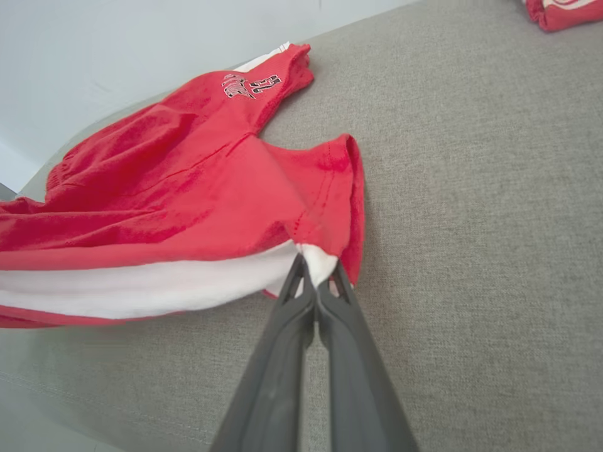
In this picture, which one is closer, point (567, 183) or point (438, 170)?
point (567, 183)

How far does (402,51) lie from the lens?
28.5cm

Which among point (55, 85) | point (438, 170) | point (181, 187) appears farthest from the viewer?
point (55, 85)

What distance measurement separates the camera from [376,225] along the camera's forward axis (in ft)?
0.60

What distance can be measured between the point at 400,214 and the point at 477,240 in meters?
0.04

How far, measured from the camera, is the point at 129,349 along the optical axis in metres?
0.22

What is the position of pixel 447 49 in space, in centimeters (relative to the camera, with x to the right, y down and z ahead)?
(12.3, -14.9, 25.8)

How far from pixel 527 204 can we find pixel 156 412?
0.24 m

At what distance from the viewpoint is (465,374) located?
0.12 metres

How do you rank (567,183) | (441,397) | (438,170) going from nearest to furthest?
(441,397)
(567,183)
(438,170)

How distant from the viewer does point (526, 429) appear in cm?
10.7

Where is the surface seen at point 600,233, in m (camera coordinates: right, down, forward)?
(0.138, 0.003, 0.129)

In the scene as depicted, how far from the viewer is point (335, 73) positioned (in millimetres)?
308

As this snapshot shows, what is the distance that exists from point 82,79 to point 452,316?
0.98m

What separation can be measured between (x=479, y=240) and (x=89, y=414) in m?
0.28

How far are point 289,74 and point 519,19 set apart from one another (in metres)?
0.20

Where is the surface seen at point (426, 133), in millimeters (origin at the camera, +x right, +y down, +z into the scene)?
(84, -62, 206)

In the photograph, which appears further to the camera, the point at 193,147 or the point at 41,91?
the point at 41,91

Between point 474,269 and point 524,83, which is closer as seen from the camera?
point 474,269

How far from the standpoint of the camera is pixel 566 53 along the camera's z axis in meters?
0.20

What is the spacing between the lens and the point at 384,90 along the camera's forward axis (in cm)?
25.4

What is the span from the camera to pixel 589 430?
0.10 m

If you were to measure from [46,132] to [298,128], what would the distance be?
1.05m
